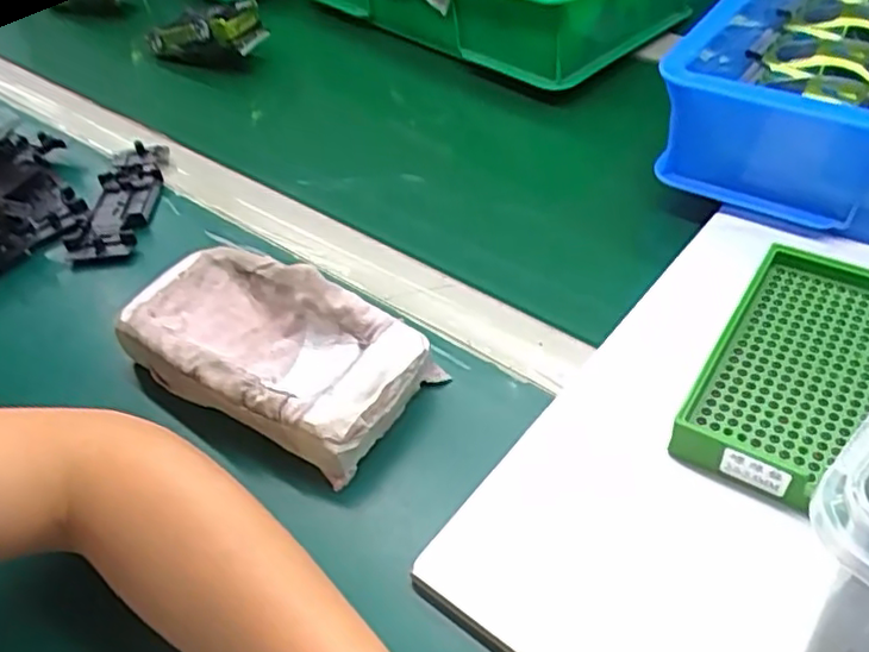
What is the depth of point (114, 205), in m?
0.53
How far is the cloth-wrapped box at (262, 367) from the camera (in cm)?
39.5
